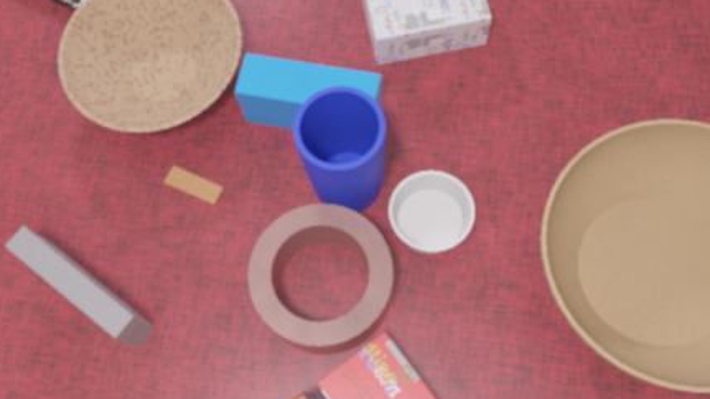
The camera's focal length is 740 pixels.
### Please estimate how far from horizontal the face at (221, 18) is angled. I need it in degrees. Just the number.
46

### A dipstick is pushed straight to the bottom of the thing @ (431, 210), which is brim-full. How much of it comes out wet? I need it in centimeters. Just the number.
2.4

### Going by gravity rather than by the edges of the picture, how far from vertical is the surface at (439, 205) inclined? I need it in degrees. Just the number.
90

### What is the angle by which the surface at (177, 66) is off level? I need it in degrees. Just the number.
0

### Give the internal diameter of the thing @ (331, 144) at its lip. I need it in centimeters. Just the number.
5.8

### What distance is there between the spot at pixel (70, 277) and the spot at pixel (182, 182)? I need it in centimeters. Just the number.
12.8

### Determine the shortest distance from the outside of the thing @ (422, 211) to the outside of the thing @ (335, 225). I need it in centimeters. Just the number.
1.4

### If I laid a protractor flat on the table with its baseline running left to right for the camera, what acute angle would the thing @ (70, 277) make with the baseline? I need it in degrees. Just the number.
37

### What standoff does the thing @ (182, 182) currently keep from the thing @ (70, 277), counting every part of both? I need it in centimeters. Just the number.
10.0

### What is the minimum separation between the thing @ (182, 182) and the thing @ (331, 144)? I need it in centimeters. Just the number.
7.8

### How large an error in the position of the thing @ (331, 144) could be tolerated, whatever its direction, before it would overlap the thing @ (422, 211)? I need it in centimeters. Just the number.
1.3

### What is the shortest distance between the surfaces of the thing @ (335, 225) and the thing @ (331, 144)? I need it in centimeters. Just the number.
0.6

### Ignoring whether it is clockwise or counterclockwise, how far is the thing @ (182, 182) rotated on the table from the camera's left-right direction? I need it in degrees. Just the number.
25

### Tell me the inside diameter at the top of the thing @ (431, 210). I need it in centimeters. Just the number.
6.3

